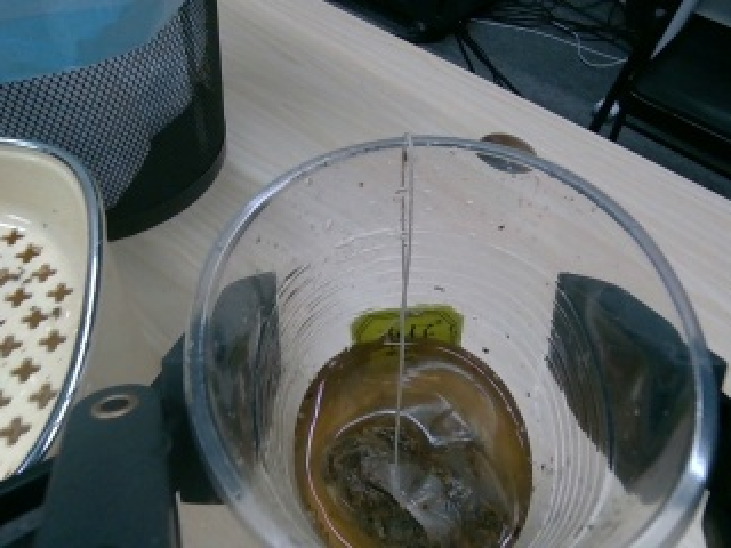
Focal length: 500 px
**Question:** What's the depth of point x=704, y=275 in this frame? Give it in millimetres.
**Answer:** Approx. 345 mm

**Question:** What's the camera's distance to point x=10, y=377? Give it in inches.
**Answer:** Approx. 5.8 in

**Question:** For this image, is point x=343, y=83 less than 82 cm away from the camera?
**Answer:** Yes

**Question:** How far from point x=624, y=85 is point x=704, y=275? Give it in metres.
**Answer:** Approx. 0.773 m

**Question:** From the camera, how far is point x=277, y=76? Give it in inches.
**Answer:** Approx. 17.4 in

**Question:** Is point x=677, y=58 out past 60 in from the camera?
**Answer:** No

